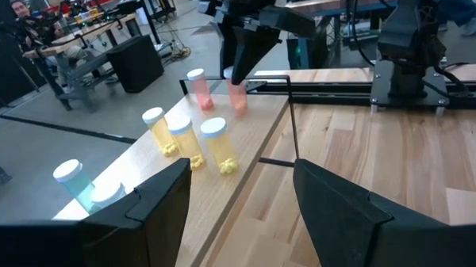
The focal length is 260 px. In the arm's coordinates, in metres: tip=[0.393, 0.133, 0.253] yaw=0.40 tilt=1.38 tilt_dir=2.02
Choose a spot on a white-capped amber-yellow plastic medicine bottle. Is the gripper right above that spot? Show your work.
White-capped amber-yellow plastic medicine bottle: pixel (180, 125)
Going straight down, the gripper lands: below the image
Offset right in the image: about -0.073 m
Offset up in the image: about 0.150 m
Image right, in the arm's axes = (cos(yaw), sin(yaw)) = (cos(0.40), sin(0.40)) = (0.921, 0.389)
Image up, in the arm's axes = (-sin(yaw), cos(yaw)) = (-0.389, 0.921)
Move = offset right * image right + offset up * image up = -0.073 * (0.921, 0.389) + 0.150 * (-0.389, 0.921) = (-0.126, 0.110) m
New position = tip + move = (0.393, 0.133) + (-0.126, 0.110) = (0.267, 0.243) m
Distance to move = sqrt((-0.126)^2 + 0.110^2) = 0.167 m
Lined up (within 0.02 m)? 0.167 >= 0.02, so no
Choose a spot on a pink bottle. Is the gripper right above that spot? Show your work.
Pink bottle: pixel (196, 77)
Going straight down, the gripper lands: below the image
Offset right in the image: about -0.067 m
Offset up in the image: about 0.285 m
Image right, in the arm's axes = (cos(yaw), sin(yaw)) = (cos(0.40), sin(0.40)) = (0.921, 0.389)
Image up, in the arm's axes = (-sin(yaw), cos(yaw)) = (-0.389, 0.921)
Move = offset right * image right + offset up * image up = -0.067 * (0.921, 0.389) + 0.285 * (-0.389, 0.921) = (-0.173, 0.236) m
New position = tip + move = (0.393, 0.133) + (-0.173, 0.236) = (0.220, 0.369) m
Distance to move = sqrt((-0.173)^2 + 0.236^2) = 0.293 m
Lined up (within 0.02 m)? 0.293 >= 0.02, so no
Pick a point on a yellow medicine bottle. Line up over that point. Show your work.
Yellow medicine bottle: pixel (214, 127)
Going straight down, the gripper lands: below the image
Offset right in the image: about -0.035 m
Offset up in the image: about 0.133 m
Image right, in the arm's axes = (cos(yaw), sin(yaw)) = (cos(0.40), sin(0.40)) = (0.921, 0.389)
Image up, in the arm's axes = (-sin(yaw), cos(yaw)) = (-0.389, 0.921)
Move = offset right * image right + offset up * image up = -0.035 * (0.921, 0.389) + 0.133 * (-0.389, 0.921) = (-0.084, 0.109) m
New position = tip + move = (0.393, 0.133) + (-0.084, 0.109) = (0.309, 0.242) m
Distance to move = sqrt((-0.084)^2 + 0.109^2) = 0.138 m
Lined up before the move (within 0.02 m)? 0.138 >= 0.02, so no
